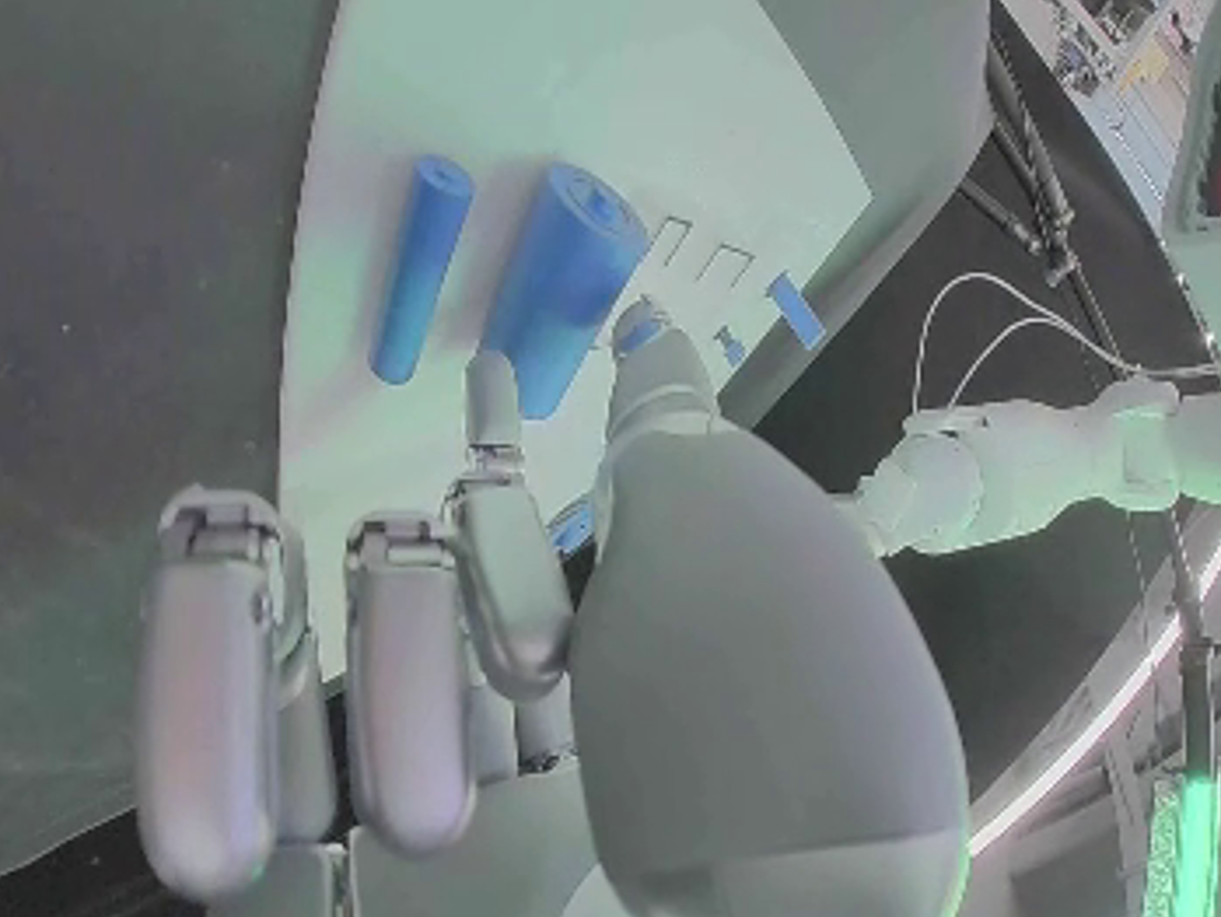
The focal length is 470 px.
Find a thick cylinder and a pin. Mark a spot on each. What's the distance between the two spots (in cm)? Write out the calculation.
Thick cylinder: at (565, 278), depth ≈ 11.9 cm
Pin: at (425, 264), depth ≈ 10.3 cm
Difference across the image ≈ 3.2 cm
Depth difference = 11.9 - 10.3 = 1.6 cm
Distance = √(difference across the image² + depth difference²) = √(3.2² + 1.6²) = 3.6 cm
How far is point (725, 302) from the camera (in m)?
0.260
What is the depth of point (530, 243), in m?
0.119
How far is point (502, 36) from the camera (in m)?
0.083
